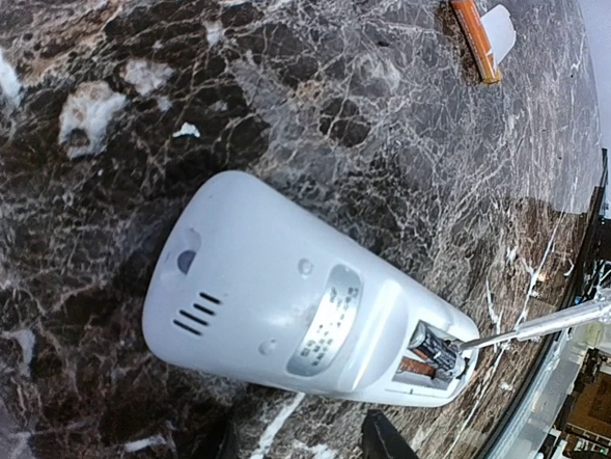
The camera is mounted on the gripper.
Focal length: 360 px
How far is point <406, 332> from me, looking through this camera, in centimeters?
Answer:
Estimated at 10.0 cm.
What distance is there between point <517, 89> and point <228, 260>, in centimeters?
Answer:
roughly 20.5 cm
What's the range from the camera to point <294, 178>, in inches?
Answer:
It's roughly 3.7 in from the lens.
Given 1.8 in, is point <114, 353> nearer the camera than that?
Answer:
no
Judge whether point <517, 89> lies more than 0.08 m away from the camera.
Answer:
yes
